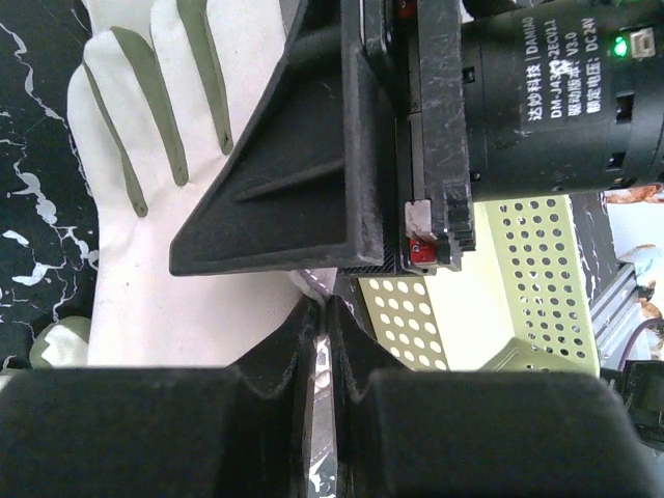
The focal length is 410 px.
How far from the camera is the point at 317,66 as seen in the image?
0.384 ft

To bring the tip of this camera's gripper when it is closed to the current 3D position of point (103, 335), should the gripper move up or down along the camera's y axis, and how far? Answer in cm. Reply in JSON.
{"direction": "down", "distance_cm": 2.6}

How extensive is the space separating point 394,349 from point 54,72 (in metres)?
0.29

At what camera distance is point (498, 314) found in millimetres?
446

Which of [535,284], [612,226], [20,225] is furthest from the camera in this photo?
[612,226]

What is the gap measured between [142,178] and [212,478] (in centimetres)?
23.3

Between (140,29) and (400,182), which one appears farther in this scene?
(140,29)

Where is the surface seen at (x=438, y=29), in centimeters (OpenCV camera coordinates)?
(2.9, -5.6, 10.2)

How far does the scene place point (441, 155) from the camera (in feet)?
0.32

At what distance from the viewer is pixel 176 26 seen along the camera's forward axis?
23.7 centimetres

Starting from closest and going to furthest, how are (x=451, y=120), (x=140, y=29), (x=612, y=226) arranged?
(x=451, y=120)
(x=140, y=29)
(x=612, y=226)

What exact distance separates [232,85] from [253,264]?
179mm

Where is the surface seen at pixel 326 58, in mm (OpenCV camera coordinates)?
(1, -55, 114)

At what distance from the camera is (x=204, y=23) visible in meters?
0.24

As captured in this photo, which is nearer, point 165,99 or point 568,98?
point 568,98

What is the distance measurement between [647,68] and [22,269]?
26.2 centimetres

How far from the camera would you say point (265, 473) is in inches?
2.09

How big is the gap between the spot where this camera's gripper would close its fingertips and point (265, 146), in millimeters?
59

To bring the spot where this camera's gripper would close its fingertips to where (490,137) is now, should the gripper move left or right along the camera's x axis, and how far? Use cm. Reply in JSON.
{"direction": "right", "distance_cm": 4.6}

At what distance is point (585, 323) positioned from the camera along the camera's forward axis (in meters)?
0.40

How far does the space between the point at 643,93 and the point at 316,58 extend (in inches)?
3.25

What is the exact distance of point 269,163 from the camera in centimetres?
12.6

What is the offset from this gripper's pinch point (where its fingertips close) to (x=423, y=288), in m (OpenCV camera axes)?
(0.067, 0.005, 0.120)

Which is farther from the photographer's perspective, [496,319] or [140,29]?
[496,319]

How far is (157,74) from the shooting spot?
0.23 metres

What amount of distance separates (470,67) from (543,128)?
25 mm

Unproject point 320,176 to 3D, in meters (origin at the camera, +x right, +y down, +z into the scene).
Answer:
(-0.001, -0.020, 0.108)
